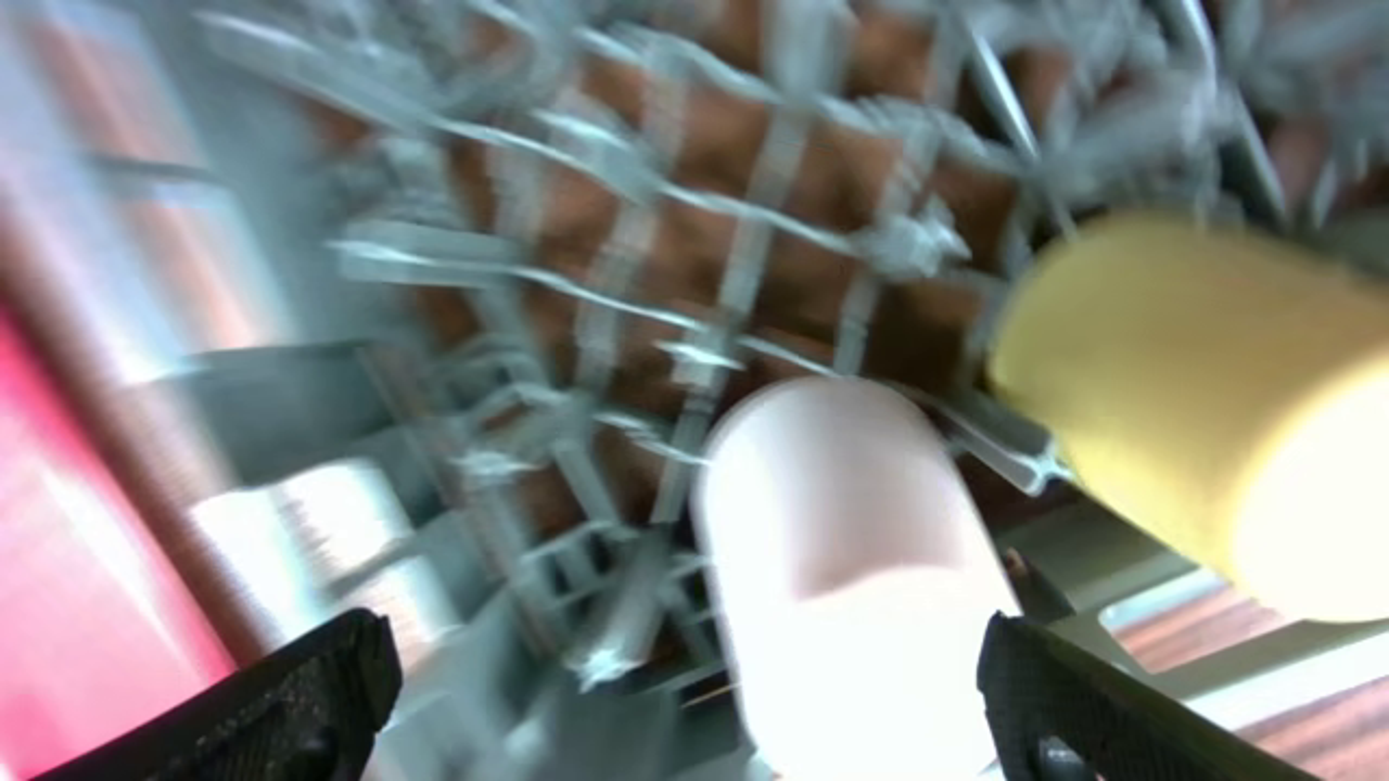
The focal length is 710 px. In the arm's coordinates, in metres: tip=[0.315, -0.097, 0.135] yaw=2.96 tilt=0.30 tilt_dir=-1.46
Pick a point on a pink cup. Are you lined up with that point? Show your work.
Pink cup: at (847, 567)
Going straight down, the gripper lands at: (728, 434)
Error right in the image ≈ 0.027 m
Error up in the image ≈ -0.005 m
Image right, in the arm's axes = (cos(yaw), sin(yaw)) = (cos(2.96), sin(2.96)) = (-0.984, 0.181)
Image up, in the arm's axes = (-sin(yaw), cos(yaw)) = (-0.181, -0.984)
Move = error right * image right + error up * image up = 0.027 * (-0.984, 0.181) + (-0.005) * (-0.181, -0.984) = (-0.026, 0.010) m
New position = tip + move = (0.315, -0.097) + (-0.026, 0.010) = (0.289, -0.087) m
Length of the move = sqrt((-0.026)^2 + 0.010^2) = 0.028 m
Lined up (within 0.02 m)? 0.028 >= 0.02, so no
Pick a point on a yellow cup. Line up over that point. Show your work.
Yellow cup: at (1216, 391)
Going straight down, the gripper lands at: (728, 434)
Error right in the image ≈ 0.093 m
Error up in the image ≈ 0.029 m
Image right, in the arm's axes = (cos(yaw), sin(yaw)) = (cos(2.96), sin(2.96)) = (-0.984, 0.181)
Image up, in the arm's axes = (-sin(yaw), cos(yaw)) = (-0.181, -0.984)
Move = error right * image right + error up * image up = 0.093 * (-0.984, 0.181) + 0.029 * (-0.181, -0.984) = (-0.097, -0.012) m
New position = tip + move = (0.315, -0.097) + (-0.097, -0.012) = (0.218, -0.109) m
Length of the move = sqrt((-0.097)^2 + (-0.012)^2) = 0.098 m
Lined up before the move (within 0.02 m)? 0.098 >= 0.02, so no
